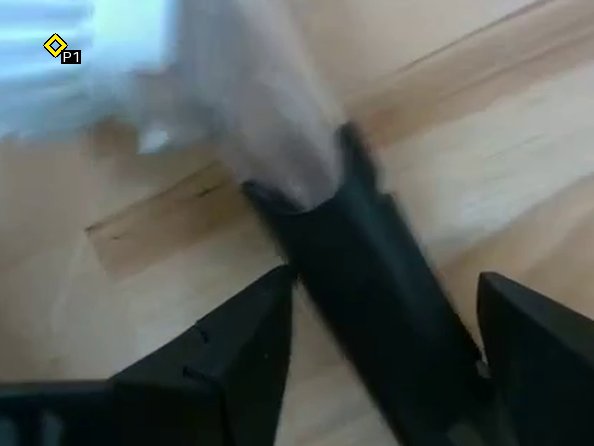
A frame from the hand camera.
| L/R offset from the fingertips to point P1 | left 6.4 centimeters |
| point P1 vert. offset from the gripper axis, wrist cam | up 5.4 centimeters |
